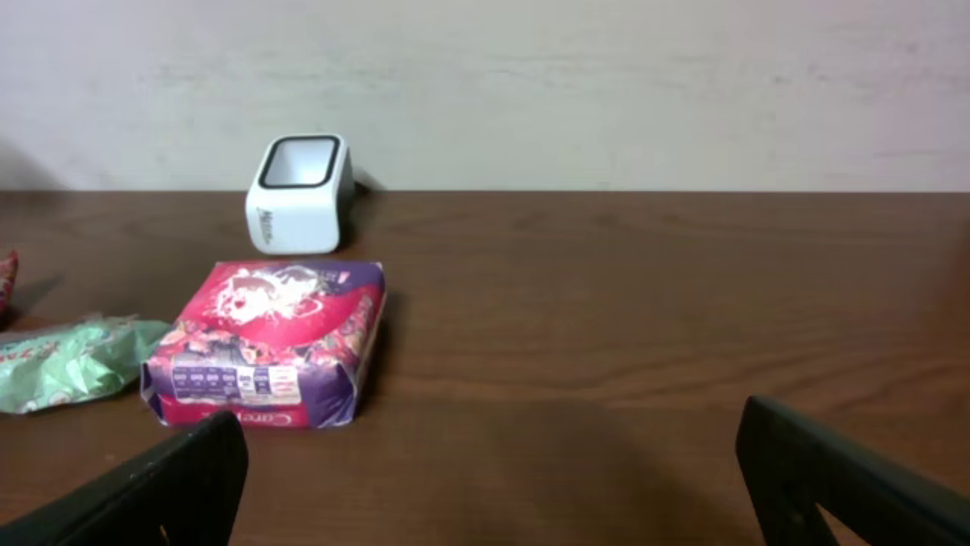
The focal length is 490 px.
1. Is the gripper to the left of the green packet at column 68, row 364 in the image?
no
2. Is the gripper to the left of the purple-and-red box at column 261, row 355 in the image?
no
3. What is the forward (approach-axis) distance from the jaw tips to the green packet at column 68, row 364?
17.9 centimetres
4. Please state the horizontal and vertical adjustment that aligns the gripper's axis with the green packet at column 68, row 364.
left: 25.9 centimetres, down: 10.9 centimetres
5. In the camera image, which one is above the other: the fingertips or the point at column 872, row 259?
the point at column 872, row 259
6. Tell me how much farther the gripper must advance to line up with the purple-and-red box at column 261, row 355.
16.2 centimetres
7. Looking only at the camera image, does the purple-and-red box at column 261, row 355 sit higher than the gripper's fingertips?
yes
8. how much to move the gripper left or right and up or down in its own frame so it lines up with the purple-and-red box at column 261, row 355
left: 12.6 centimetres, down: 8.9 centimetres
